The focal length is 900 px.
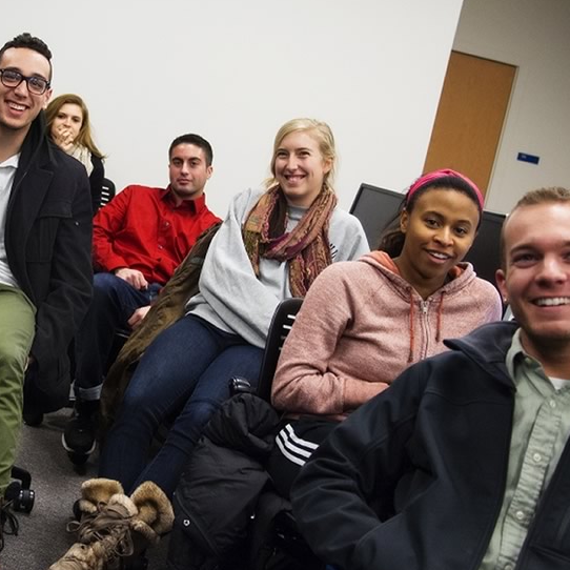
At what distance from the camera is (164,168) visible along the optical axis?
487 cm

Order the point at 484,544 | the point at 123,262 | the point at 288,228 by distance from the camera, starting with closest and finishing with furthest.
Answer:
the point at 484,544 → the point at 288,228 → the point at 123,262

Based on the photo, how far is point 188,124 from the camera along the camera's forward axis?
16.0 ft

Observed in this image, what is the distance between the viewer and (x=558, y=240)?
4.39ft

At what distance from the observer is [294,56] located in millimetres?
4950

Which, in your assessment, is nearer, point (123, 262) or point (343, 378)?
point (343, 378)

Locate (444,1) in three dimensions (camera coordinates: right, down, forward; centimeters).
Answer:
(90, -160, 511)

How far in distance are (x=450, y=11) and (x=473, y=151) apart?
8.63ft

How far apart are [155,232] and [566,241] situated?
2.68m

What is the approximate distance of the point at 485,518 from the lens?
1270mm

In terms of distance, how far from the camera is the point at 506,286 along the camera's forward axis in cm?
140

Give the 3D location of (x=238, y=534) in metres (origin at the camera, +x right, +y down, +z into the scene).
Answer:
(-0.10, 0.52, 1.90)

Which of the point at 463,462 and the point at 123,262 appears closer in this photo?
the point at 463,462

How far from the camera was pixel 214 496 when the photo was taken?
190cm

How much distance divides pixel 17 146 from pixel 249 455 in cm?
118

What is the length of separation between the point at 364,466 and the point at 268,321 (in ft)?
4.29

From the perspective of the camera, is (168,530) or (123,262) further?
(123,262)

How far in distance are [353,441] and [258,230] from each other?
1511mm

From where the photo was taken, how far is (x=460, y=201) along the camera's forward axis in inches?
84.1

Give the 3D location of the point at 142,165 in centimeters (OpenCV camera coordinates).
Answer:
(-76, -64, 483)

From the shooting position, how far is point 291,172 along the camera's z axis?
116 inches

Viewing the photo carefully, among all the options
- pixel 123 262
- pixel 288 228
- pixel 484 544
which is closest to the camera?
pixel 484 544

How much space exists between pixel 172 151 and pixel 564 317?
280 centimetres
